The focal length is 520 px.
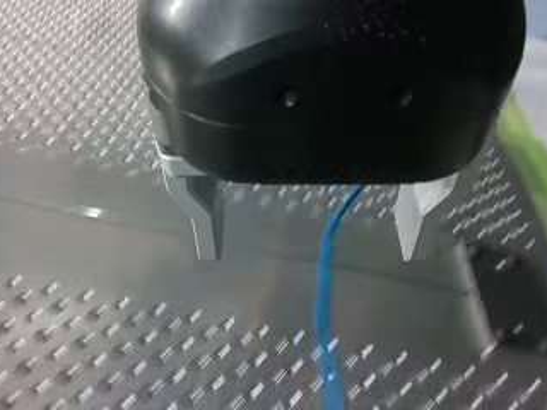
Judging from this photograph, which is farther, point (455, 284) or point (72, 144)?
point (72, 144)

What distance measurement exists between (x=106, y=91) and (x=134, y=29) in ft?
0.501

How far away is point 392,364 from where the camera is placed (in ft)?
0.954

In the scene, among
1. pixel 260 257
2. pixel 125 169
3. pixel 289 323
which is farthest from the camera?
pixel 125 169

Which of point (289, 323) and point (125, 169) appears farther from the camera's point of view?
point (125, 169)

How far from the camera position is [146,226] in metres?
0.345

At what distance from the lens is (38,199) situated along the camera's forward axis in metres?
0.345

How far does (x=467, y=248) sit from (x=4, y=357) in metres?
0.306

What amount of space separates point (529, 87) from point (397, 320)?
1.691ft

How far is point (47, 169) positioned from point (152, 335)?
165mm

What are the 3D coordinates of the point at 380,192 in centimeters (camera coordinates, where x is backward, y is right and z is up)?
(-42.9, 8.8, 1.1)

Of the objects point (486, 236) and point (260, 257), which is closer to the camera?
point (260, 257)

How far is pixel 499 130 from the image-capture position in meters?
0.568

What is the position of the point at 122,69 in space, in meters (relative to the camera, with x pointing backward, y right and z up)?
(-0.514, -0.148, 0.133)

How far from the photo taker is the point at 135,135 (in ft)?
1.401

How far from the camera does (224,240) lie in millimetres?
348

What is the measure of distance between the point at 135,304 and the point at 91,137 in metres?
0.176

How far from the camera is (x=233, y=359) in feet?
0.901

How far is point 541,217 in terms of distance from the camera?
0.443 meters

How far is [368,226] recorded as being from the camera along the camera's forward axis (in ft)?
1.280

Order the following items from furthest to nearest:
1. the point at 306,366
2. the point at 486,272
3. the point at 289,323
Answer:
1. the point at 486,272
2. the point at 289,323
3. the point at 306,366

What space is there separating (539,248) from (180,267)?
280 millimetres

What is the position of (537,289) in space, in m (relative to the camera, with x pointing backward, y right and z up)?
(-0.365, 0.186, -0.060)
